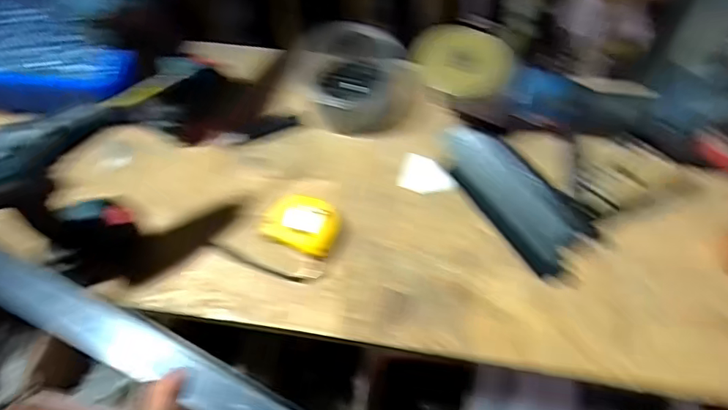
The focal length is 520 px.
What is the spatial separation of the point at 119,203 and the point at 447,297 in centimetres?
39.5

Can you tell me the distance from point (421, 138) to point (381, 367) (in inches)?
23.45

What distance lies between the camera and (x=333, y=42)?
2.144 feet

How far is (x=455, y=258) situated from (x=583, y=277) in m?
0.140

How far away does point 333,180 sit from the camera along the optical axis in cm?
63.3

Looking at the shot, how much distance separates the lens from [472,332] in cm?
56.2

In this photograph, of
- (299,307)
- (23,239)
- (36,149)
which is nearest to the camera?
(36,149)

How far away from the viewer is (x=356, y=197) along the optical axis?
2.060 ft

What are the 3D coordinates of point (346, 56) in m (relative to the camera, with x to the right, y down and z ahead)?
(-0.023, -0.190, 0.657)

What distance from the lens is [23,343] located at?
114.6 centimetres

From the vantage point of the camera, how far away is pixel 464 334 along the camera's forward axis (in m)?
0.561

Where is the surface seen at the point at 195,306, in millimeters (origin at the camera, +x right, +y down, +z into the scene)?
(-188, 113, 574)

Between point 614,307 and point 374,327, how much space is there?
0.259 meters

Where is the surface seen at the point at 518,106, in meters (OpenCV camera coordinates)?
(0.178, -0.113, 0.593)

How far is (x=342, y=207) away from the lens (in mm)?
623

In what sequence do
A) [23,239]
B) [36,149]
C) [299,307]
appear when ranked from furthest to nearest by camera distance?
1. [23,239]
2. [299,307]
3. [36,149]

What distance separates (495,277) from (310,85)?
32.8cm

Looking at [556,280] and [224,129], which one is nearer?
[556,280]

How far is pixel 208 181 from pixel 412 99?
0.894 feet

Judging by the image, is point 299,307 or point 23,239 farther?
point 23,239

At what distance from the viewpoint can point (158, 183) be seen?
632 mm

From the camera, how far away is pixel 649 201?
595mm
